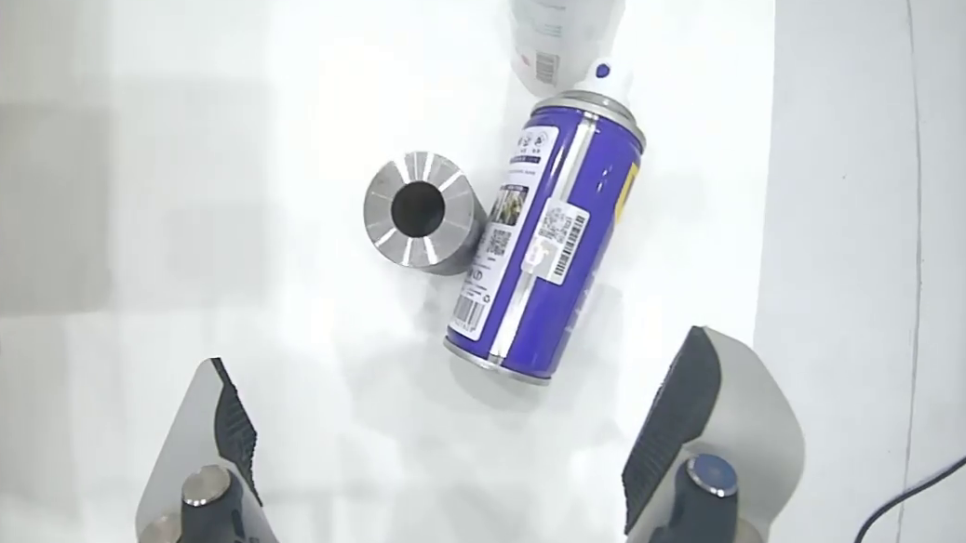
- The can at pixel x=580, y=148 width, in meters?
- About 0.043 metres
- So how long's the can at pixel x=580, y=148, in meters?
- About 0.114 metres
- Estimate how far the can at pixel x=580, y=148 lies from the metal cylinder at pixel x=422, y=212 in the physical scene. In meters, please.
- About 0.057 metres
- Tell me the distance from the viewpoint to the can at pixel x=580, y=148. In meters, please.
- About 0.149 metres
